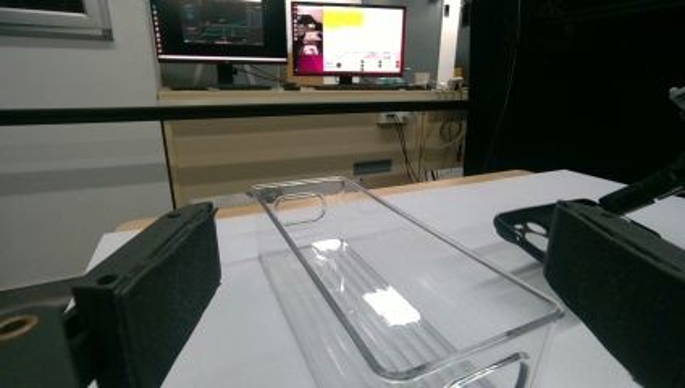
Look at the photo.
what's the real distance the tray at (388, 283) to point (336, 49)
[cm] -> 172.7
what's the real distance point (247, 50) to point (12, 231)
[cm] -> 116.3
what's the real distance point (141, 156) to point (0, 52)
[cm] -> 46.4
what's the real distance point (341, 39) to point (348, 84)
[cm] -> 24.3
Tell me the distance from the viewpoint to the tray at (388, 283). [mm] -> 309
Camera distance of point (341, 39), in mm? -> 1805
